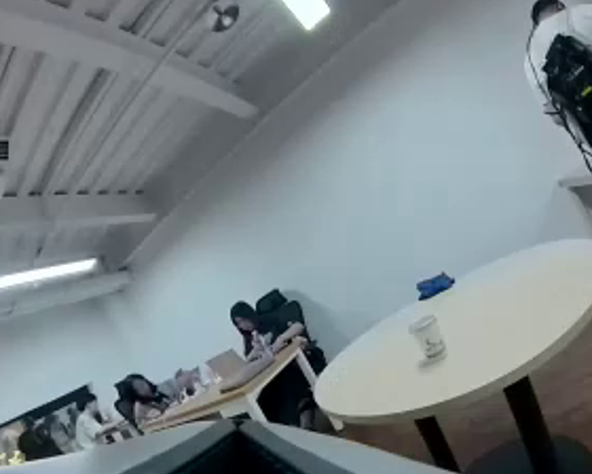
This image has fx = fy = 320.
- Is the point at (288, 123) further away from the camera than the point at (417, 316)?
= Yes.
- Which one is closer up, the point at (510, 94) or the point at (3, 26)?
= point at (3, 26)
- Depth check: which is nearer the camera, the point at (244, 9) or the point at (297, 269)?
= point at (244, 9)
- Quick check: how far is the point at (244, 9) from the point at (417, 316)? Give it in m.
= 2.17
- How far from the camera would you say the point at (375, 39) is? Give it in m.
= 2.31
- How far is the point at (288, 123) from the point at (510, 94)? Give it in m.
= 1.70
